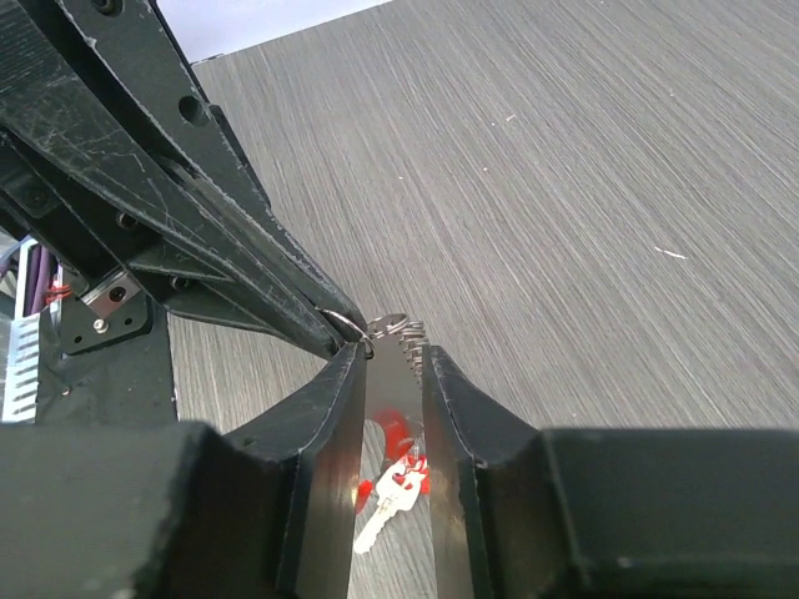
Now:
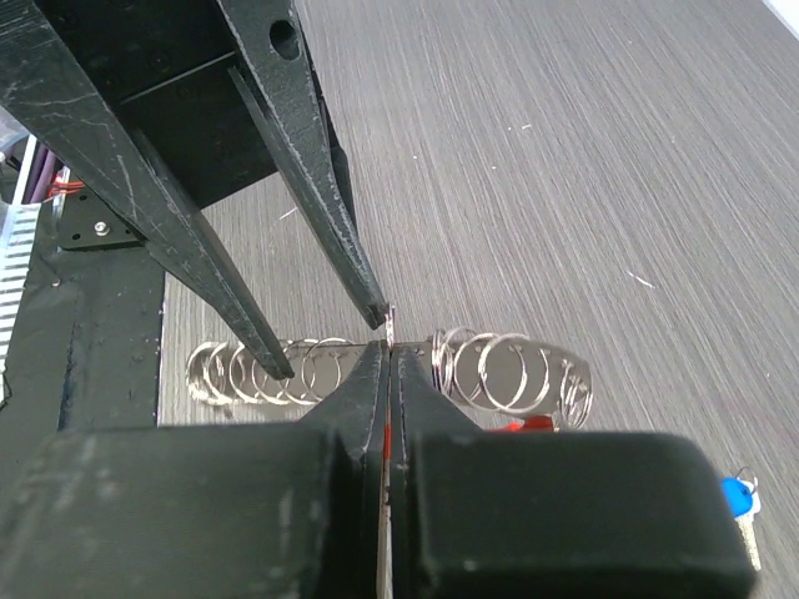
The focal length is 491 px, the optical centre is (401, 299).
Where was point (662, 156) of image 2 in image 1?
[663, 113]
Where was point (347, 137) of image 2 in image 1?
[328, 174]
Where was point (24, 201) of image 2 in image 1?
[25, 314]
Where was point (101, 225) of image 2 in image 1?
[99, 322]
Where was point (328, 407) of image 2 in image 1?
on the gripper
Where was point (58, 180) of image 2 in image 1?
[54, 285]
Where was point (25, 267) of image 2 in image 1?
[35, 381]
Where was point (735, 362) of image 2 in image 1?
out of view
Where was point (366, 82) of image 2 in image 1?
[336, 113]
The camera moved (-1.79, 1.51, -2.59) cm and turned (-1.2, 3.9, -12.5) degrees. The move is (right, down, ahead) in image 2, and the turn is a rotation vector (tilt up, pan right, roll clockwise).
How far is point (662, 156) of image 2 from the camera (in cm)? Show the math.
Match in image 1: (663, 113)
Lens distortion: small
With the camera's turn undone = (663, 113) rotated by (1.2, -3.9, 12.5) degrees = (657, 164)
Parallax in y = 164 − 156 = 8 px, too small to triangulate
Depth ≈ 46.4 cm
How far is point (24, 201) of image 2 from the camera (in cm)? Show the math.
Match in image 1: (25, 314)
Lens distortion: small
With the camera's turn undone = (25, 314) rotated by (1.2, -3.9, 12.5) degrees = (-24, 214)
Parallax in x = -24 − 24 = -48 px
Pixels from centre = -24 − 401 = -425 px
Depth = (focal length × move right − pixels from centre × move ahead) / parallax = (491 × (-1.79) − (-425) × (-2.59)) / (-48) = (-878.89 − 1100.75) / (-48) = -1979.64 / (-48) = 41.2 cm
